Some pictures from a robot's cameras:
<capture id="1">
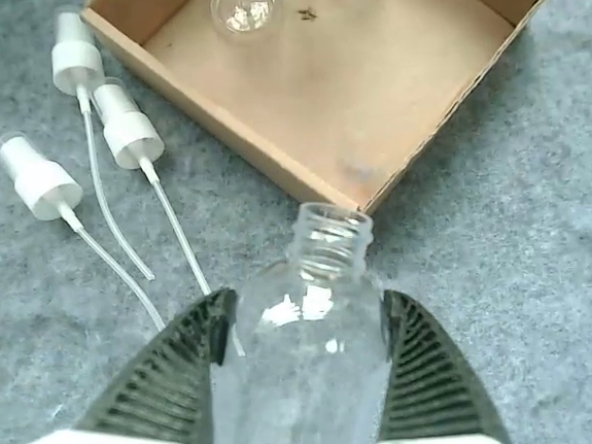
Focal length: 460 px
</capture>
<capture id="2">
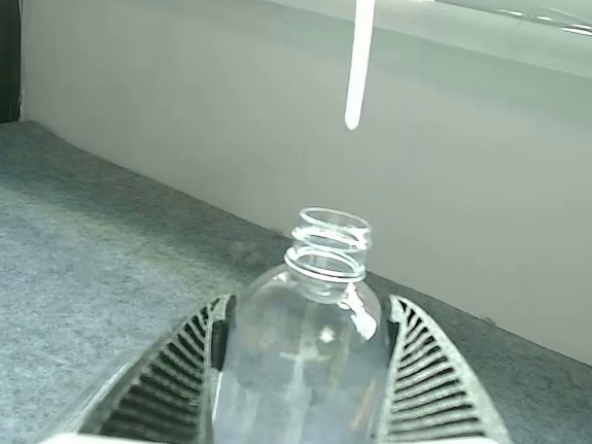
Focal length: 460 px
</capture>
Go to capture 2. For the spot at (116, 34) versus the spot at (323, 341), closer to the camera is the spot at (323, 341).
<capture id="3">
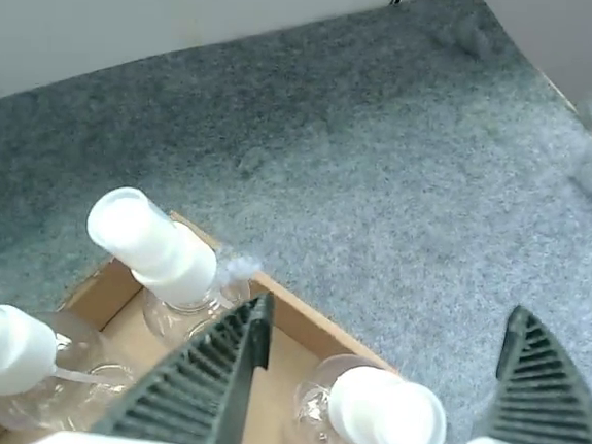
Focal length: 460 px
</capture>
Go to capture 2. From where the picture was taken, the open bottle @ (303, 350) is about 107 mm away.
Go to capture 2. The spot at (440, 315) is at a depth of 448 mm.
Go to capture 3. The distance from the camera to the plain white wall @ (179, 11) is 336 mm.
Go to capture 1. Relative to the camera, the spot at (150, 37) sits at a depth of 247 mm.
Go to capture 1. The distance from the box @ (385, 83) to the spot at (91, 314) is 179 mm.
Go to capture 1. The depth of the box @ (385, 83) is 235 mm.
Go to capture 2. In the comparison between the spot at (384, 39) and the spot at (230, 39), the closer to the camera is the spot at (384, 39).
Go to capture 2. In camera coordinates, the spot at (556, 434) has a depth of 333 mm.
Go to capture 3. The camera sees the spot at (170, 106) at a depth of 339 mm.
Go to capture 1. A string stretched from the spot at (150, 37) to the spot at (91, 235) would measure 108 mm.
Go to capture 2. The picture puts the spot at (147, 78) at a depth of 576 mm.
